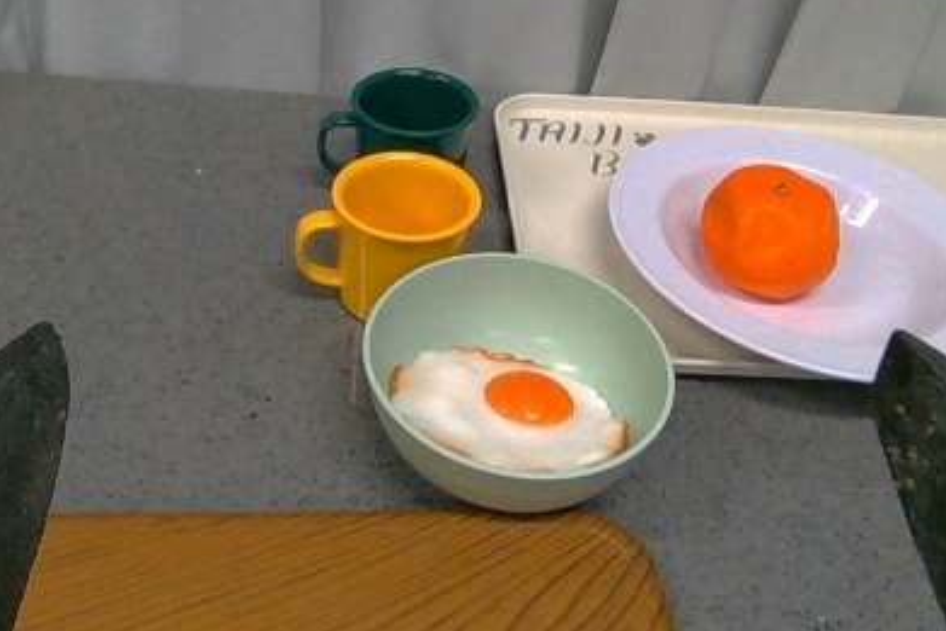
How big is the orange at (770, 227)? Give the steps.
Physical span ≈ 7.4 cm
Edge pixels: (770, 165), (770, 298)
Span in pixels = 298 - 165 = 133 px
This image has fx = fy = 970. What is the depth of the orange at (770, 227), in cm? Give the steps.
Distance from the camera = focal length · physical span / span in pixels = 970 · 7.4 / 133 = 54.0 cm
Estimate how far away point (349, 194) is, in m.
0.51
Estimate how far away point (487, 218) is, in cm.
60.7
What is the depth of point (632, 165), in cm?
60.7
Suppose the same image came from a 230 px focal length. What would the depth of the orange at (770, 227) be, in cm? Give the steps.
Distance from the camera = focal length · physical span / span in pixels = 230 · 7.4 / 133 = 12.8 cm
